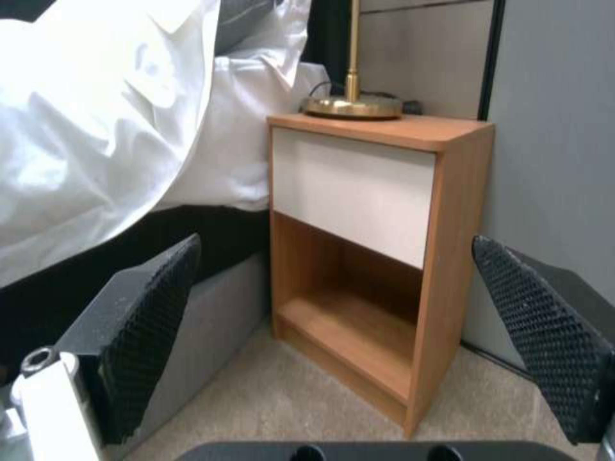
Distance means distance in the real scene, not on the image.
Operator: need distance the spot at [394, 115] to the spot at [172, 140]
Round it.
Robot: 44 cm
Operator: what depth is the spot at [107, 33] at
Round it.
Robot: 41 cm
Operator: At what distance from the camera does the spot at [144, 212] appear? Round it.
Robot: 46 cm
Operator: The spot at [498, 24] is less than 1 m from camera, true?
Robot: Yes
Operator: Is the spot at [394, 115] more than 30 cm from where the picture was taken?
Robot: Yes
